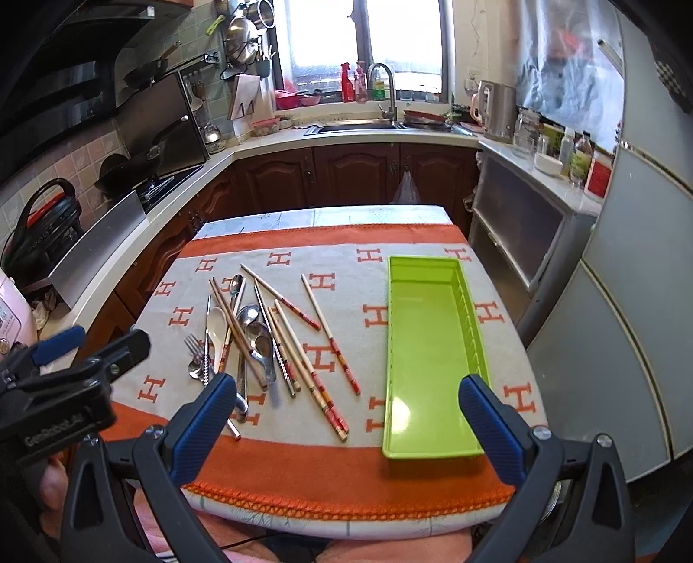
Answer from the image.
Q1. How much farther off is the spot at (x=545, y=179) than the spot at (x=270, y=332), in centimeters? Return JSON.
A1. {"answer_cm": 20.9}

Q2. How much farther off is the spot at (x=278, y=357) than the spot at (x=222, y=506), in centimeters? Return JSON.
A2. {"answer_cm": 13.8}

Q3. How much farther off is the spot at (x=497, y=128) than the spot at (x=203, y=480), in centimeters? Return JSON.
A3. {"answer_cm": 65.2}

